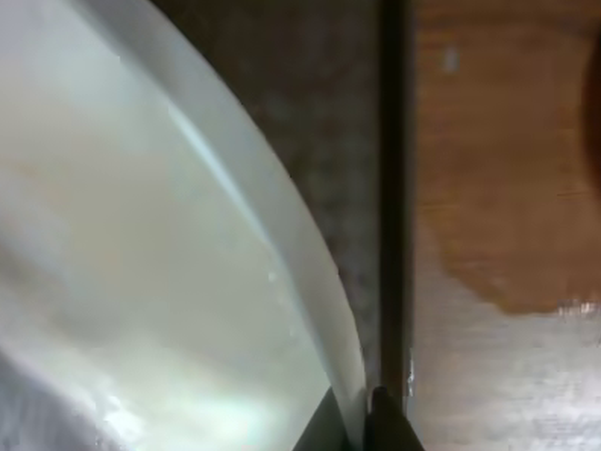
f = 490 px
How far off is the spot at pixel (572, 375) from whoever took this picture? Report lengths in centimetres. roughly 23.1 cm
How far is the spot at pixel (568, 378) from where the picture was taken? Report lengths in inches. roughly 9.1 in
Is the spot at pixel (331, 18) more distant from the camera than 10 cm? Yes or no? yes
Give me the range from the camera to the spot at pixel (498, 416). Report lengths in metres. roughly 0.234 m
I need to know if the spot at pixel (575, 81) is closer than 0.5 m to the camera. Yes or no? yes
